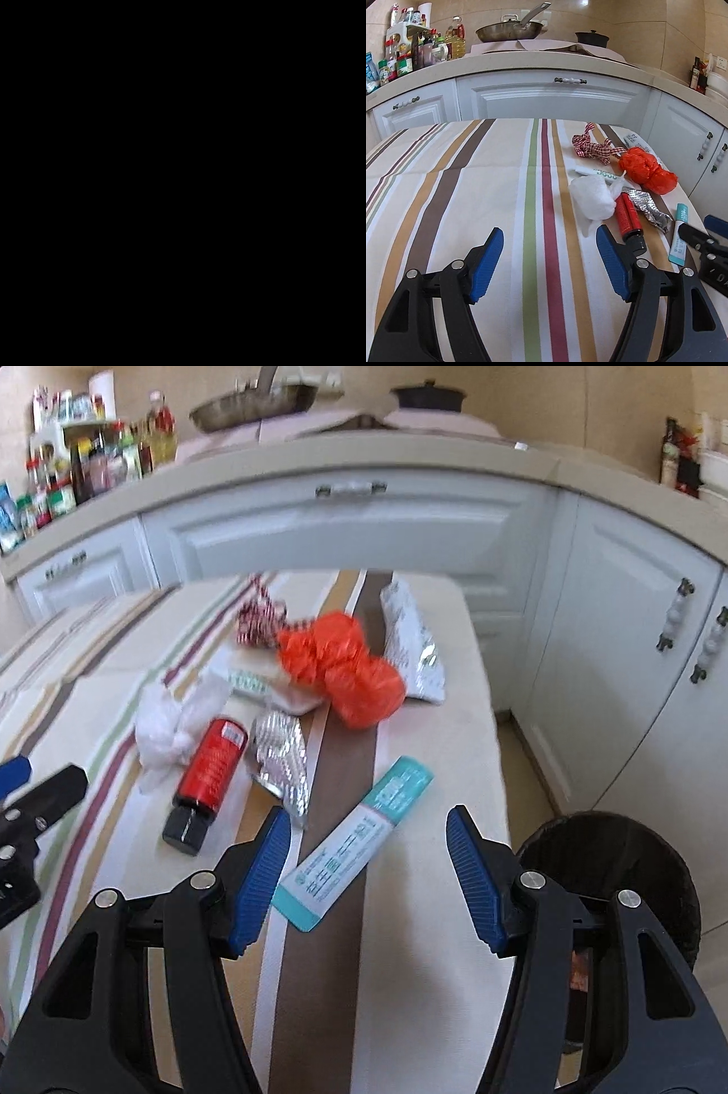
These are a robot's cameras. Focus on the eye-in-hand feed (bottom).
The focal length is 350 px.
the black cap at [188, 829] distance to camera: 0.13 m
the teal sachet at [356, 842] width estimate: 0.02 m
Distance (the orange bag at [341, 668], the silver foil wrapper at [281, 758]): 0.05 m
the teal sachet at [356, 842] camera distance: 0.14 m
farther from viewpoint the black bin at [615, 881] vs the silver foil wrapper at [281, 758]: the black bin
